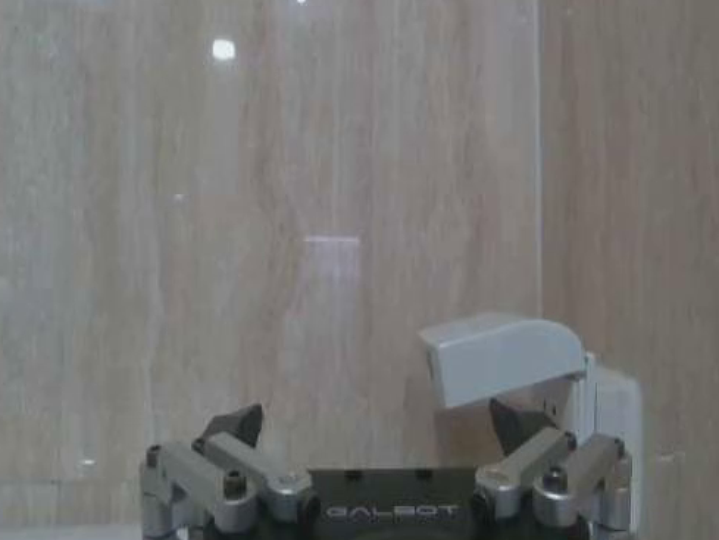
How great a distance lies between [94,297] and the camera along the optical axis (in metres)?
0.431

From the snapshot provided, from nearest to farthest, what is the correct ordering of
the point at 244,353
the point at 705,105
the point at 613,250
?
the point at 705,105 < the point at 613,250 < the point at 244,353

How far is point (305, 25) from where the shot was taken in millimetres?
474

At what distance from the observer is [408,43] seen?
0.484 metres

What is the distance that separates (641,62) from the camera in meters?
0.350

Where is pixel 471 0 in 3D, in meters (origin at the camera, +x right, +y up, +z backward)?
(0.116, 0.210, -0.496)

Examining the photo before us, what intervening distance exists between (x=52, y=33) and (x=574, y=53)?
19.26 inches

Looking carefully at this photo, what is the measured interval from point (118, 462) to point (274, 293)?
177mm

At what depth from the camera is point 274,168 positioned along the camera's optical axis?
0.458m

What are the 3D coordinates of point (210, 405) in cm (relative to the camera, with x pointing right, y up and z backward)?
(-13.5, -9.3, -43.3)

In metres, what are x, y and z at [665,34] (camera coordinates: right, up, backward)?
(0.211, 0.121, -0.326)

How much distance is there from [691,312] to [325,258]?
0.954 feet

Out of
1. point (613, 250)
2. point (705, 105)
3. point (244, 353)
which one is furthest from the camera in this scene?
point (244, 353)

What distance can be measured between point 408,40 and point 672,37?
238mm

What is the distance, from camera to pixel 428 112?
47.9cm

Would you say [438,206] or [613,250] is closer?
[613,250]

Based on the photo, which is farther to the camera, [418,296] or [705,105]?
[418,296]

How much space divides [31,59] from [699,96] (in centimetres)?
54.5

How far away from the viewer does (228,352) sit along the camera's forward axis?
0.439m

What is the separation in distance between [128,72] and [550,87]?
1.356 ft

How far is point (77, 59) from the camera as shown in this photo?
0.448 meters

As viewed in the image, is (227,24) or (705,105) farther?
(227,24)

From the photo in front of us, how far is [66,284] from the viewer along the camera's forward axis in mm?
430
